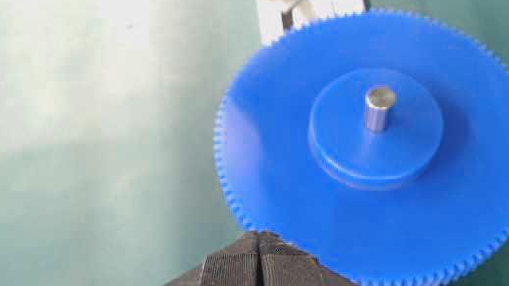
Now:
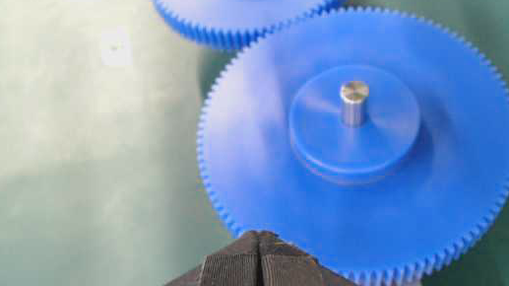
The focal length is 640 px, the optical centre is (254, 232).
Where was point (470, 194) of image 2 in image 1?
[486, 211]
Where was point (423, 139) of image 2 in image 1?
[443, 151]
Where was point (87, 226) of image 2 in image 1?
[92, 208]
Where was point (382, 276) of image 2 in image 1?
out of view
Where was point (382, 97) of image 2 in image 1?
[407, 104]
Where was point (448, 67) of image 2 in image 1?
[473, 80]
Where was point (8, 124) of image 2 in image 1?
[16, 95]
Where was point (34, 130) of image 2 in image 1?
[43, 104]
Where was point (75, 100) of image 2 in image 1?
[87, 76]
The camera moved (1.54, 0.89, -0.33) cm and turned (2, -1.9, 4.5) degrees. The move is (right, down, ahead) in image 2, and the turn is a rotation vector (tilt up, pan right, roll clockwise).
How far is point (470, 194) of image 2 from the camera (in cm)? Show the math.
Same point in image 1: (486, 211)
Lens distortion: small
Corrected for the turn = (486, 211) rotated by (-2, 1.9, -4.5) degrees = (509, 214)
Shift in x = 509 - 470 = 39 px
Pixels from centre = 509 - 254 = 255 px
Depth = (focal length * move right - pixels from centre * move ahead) / shift = (640 * 1.54 - 255 * (-0.33)) / 39 = (985.6 - (-84.15)) / 39 = 1069.75 / 39 = 27.4 cm
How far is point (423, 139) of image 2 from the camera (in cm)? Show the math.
Same point in image 1: (443, 151)
Lens distortion: small
Corrected for the turn = (443, 151) rotated by (-2, 1.9, -4.5) degrees = (459, 157)
Shift in x = 459 - 423 = 36 px
Pixels from centre = 459 - 254 = 205 px
Depth = (focal length * move right - pixels from centre * move ahead) / shift = (640 * 1.54 - 205 * (-0.33)) / 36 = (985.6 - (-67.65)) / 36 = 1053.25 / 36 = 29.3 cm
